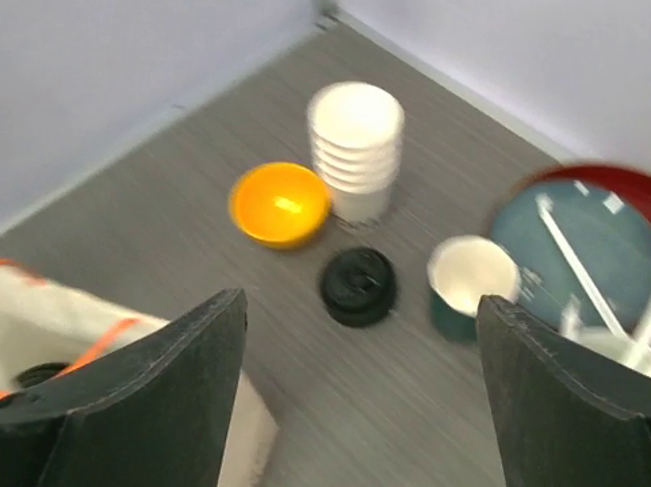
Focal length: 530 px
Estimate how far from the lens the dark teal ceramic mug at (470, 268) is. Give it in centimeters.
Its depth is about 53.9 centimeters.
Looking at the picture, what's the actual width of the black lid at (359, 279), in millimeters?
Close to 84 millimeters.
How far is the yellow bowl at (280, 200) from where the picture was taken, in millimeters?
I'd say 665 millimeters.
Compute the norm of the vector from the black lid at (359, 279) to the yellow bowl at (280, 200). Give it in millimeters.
Somewhere around 157 millimeters.
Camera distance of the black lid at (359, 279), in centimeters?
58.7 centimeters.
